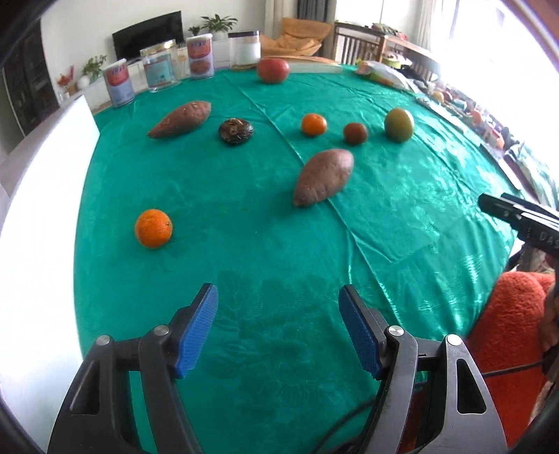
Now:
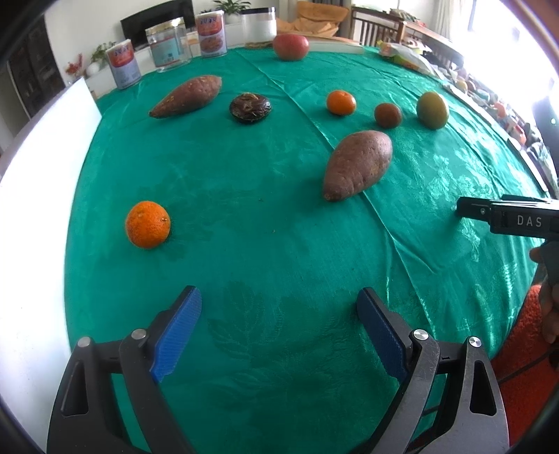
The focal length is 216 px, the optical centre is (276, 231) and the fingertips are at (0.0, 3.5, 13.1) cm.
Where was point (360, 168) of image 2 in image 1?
[323, 180]
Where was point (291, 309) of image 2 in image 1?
[270, 290]
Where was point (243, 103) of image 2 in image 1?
[230, 127]
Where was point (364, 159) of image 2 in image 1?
[326, 173]
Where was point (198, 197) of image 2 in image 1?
[194, 207]
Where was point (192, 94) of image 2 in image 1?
[185, 118]
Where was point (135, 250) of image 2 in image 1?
[142, 250]
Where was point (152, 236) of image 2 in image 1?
[159, 236]
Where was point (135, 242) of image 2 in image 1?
[143, 242]
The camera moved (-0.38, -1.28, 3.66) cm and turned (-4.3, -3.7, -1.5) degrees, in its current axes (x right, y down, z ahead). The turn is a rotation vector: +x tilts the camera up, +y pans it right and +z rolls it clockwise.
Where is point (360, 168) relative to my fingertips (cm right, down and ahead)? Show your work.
Same point in image 1: (323, 180)
Lens distortion: too large to triangulate
Depth ≈ 12.5 cm
Right of the camera ≈ 5.3 cm
Down from the camera ≈ -4.0 cm
Offset = (right, down, depth) - fingertips = (5.3, -4.0, 12.5) - (0.0, 3.5, 13.1) = (5.3, -7.5, -0.6) cm
Between the fingers? no
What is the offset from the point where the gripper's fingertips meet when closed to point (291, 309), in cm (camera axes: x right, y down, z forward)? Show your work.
Same point in image 1: (270, 290)
Lens distortion: small
Without the rotation = (270, 290) rotated by (4.3, 3.7, 1.5) degrees = (283, 273)
Disparity in y = 273 - 309 = -36 px
Pixels from centre = 273 - 231 = 42 px
Depth = (focal length · move down - pixels from centre · move ahead) / disparity = (216 · (-1.28) - 42 · 3.66) / (-36) = (-276.48 - 153.72) / (-36) = -430.2 / (-36) = 11.9 cm
Right of the camera ≈ 0.8 cm
Down from the camera ≈ 4.5 cm
Offset = (right, down, depth) - fingertips = (0.8, 4.5, 11.9) - (0.0, 3.5, 13.1) = (0.8, 1.0, -1.2) cm
Between the fingers? yes
